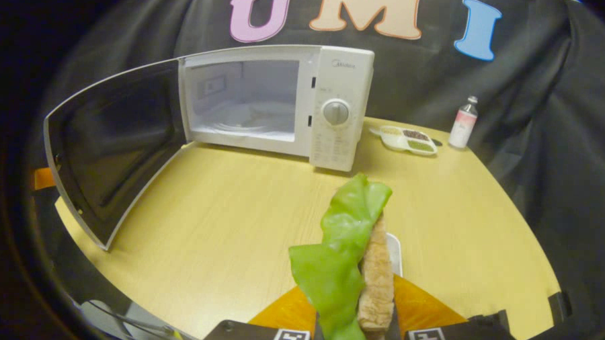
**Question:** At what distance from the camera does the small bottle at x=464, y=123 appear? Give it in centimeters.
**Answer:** approximately 48.4 cm

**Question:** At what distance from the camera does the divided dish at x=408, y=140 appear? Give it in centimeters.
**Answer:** approximately 54.6 cm

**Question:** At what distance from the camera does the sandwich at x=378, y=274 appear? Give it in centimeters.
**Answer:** approximately 9.5 cm

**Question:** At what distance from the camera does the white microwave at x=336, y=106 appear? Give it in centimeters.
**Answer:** approximately 32.3 cm

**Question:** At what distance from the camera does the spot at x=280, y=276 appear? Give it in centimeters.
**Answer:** approximately 22.3 cm

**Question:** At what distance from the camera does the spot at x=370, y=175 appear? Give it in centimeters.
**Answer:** approximately 40.7 cm

